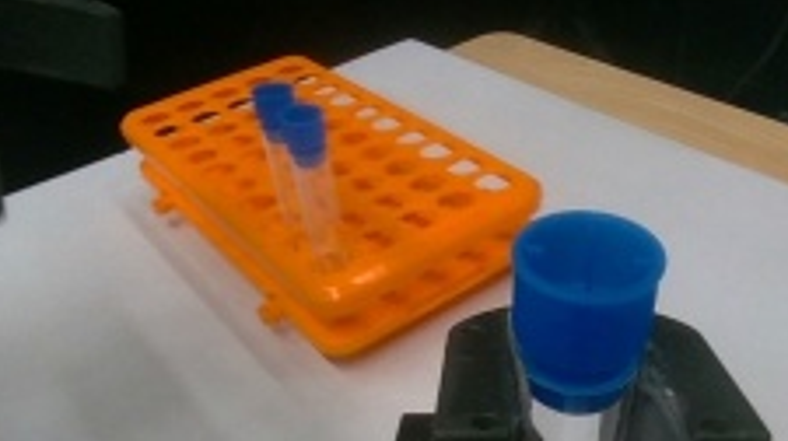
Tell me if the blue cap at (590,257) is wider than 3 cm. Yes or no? no
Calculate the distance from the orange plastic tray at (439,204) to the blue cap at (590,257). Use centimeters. 28.3 cm
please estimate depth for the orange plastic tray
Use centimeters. 34.7 cm
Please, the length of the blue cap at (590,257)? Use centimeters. 1.9 cm
